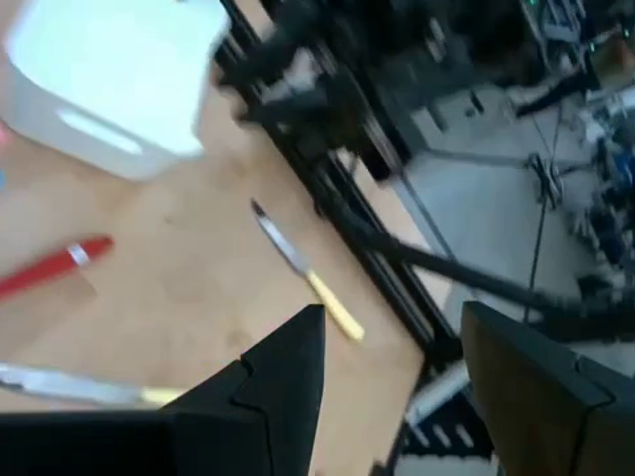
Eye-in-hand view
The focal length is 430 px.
How far is pixel (626, 98) away from pixel (179, 105)? [inches] approximately 201 in
Tell me the distance from the camera to pixel (352, 185). [inches] approximately 24 in
camera to pixel (179, 105) distance pls
[inches] approximately 16 in
